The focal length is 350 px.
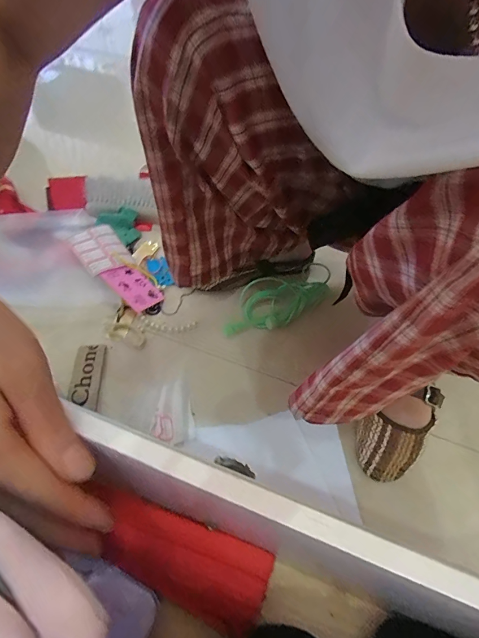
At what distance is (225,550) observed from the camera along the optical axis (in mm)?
232

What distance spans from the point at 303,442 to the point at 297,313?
0.672 feet

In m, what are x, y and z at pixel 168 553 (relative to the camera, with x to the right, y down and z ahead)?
(-0.047, 0.155, 0.230)

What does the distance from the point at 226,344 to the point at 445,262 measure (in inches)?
15.35

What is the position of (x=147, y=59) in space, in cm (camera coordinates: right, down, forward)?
(-7.0, -20.0, 26.7)

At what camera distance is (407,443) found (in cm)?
44.2

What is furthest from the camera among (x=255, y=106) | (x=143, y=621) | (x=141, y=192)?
(x=141, y=192)

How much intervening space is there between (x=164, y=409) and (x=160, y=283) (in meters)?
0.241

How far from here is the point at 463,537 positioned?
0.411m

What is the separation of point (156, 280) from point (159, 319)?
8.5 centimetres

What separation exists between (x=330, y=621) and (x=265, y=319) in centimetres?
39.3

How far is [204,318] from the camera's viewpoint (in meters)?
0.582

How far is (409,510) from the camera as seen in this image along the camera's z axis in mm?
425

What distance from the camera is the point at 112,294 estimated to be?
0.585 metres

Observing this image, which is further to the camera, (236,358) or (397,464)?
(236,358)

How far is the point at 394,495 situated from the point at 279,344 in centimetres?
25.2

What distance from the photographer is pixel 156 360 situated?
1.747 ft

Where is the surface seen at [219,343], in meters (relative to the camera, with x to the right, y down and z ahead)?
(-0.032, 0.039, 0.552)

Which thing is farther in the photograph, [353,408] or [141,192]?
[141,192]

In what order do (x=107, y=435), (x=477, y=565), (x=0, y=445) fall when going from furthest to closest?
(x=477, y=565), (x=107, y=435), (x=0, y=445)

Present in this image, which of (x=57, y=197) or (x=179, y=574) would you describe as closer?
(x=179, y=574)

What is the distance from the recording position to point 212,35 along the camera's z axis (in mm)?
246

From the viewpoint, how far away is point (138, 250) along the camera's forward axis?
0.665 meters
